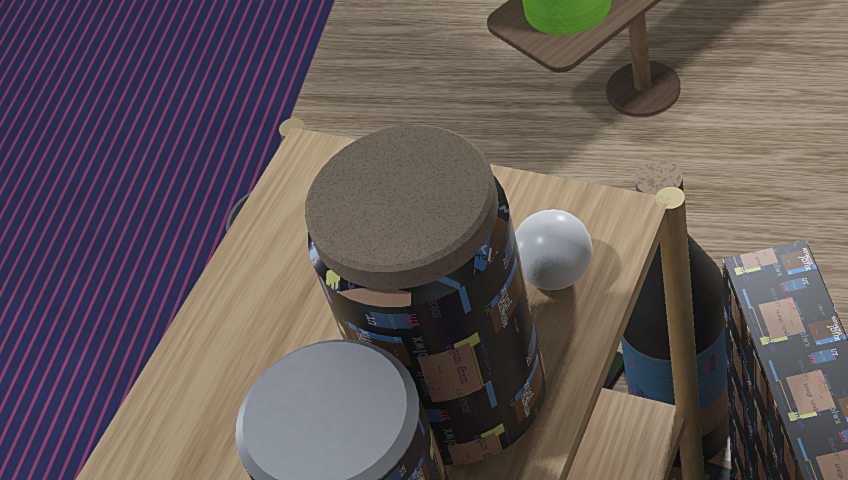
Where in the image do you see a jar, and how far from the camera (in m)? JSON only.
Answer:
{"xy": [432, 280], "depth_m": 0.540}

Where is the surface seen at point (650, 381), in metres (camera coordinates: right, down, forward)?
(0.164, 0.103, 1.009)

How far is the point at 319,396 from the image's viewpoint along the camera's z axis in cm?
54.8

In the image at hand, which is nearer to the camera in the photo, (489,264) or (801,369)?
(489,264)

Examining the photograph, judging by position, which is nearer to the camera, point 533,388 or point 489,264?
point 489,264

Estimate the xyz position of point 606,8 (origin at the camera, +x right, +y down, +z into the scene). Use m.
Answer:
(0.156, -0.198, 1.192)

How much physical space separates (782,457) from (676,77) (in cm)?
59.4

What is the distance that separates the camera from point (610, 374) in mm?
1149

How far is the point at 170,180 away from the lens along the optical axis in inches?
92.90

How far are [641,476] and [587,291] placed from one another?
0.205 m

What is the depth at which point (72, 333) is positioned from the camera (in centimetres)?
218.5

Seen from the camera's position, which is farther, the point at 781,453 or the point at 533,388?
the point at 781,453

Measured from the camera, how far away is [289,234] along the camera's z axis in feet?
2.477

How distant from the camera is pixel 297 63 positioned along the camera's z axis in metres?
2.487

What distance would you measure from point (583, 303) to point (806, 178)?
0.628 m

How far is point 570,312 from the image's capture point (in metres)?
0.687

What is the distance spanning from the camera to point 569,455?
63.8 cm

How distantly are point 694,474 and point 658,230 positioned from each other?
0.273m
